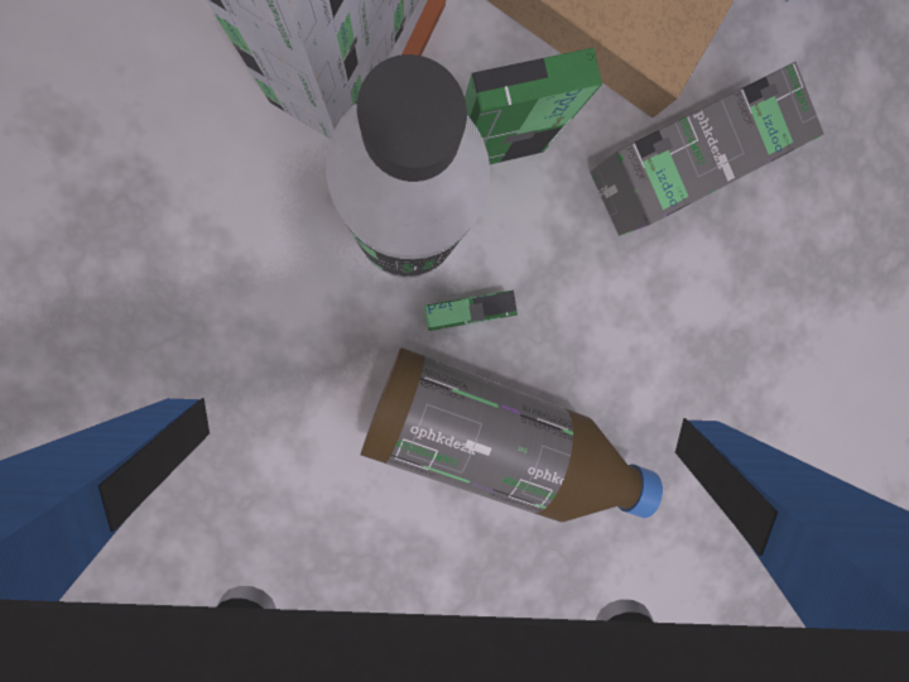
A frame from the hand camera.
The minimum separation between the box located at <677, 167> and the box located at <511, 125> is 0.034 m.
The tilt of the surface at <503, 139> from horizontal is 90 deg.
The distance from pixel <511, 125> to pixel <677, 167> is 0.108 m.
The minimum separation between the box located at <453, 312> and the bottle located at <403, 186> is 0.019 m.
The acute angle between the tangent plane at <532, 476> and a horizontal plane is 10 deg.
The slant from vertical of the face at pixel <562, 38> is 0 deg.
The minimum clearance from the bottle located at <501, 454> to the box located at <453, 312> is 0.016 m.
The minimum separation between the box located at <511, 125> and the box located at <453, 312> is 0.081 m.
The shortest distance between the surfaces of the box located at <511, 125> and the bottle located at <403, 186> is 0.018 m.
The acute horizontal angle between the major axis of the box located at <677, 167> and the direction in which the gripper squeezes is 30 deg.
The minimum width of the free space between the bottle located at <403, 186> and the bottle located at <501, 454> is 0.042 m.
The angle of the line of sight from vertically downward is 8 deg.
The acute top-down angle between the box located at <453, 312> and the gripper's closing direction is 13 deg.
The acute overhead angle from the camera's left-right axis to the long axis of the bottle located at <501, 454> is 21 deg.
